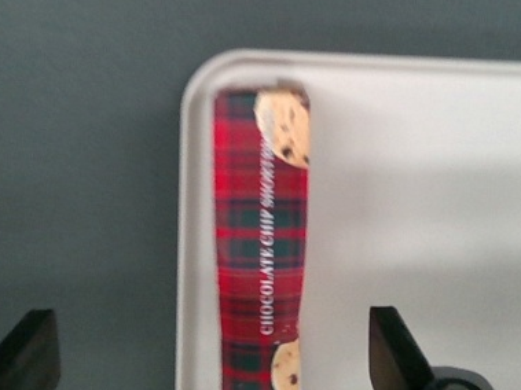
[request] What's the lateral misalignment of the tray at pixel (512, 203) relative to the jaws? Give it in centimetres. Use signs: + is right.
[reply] 15.8
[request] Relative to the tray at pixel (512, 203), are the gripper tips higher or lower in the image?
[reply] lower
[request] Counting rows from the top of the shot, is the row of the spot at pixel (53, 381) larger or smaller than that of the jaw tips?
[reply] larger
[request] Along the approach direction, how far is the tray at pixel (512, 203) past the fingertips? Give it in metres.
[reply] 0.129
